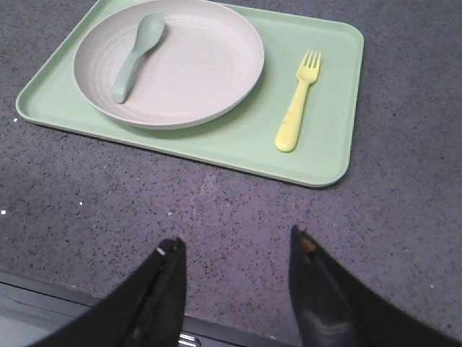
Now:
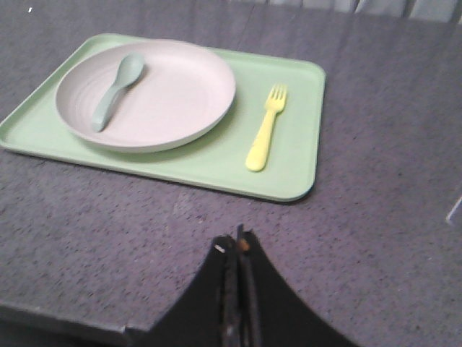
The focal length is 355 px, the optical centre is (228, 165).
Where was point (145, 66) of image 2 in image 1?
[166, 27]
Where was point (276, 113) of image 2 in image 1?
[309, 85]
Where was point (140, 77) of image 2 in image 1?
[161, 41]
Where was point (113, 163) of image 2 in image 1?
[138, 138]
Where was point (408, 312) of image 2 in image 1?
[440, 310]
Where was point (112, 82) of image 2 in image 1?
[131, 46]
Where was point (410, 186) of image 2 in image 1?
[451, 172]
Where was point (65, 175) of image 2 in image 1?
[89, 150]
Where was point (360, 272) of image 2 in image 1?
[393, 265]
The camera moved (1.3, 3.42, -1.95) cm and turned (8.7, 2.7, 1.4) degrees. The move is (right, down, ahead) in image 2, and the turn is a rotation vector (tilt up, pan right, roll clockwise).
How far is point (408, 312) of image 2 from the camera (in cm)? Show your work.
Match in image 1: (440, 310)
Lens distortion: small
With the camera's turn undone = (440, 310) rotated by (-8.7, -2.7, -1.4) degrees = (437, 367)
Shift in y = 367 - 312 = 55 px
Pixels from centre = 367 - 165 = 202 px
Depth = (focal length * move down - pixels from centre * move ahead) / shift = (355 * 3.42 - 202 * (-1.95)) / 55 = (1214.1 - (-393.9)) / 55 = 1608 / 55 = 29.2 cm
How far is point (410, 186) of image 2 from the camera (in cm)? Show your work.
Match in image 1: (451, 172)
Lens distortion: small
With the camera's turn undone = (451, 172) rotated by (-8.7, -2.7, -1.4) degrees = (432, 220)
Shift in y = 220 - 186 = 34 px
Pixels from centre = 220 - 165 = 55 px
Depth = (focal length * move down - pixels from centre * move ahead) / shift = (355 * 3.42 - 55 * (-1.95)) / 34 = (1214.1 - (-107.25)) / 34 = 1321.35 / 34 = 38.9 cm
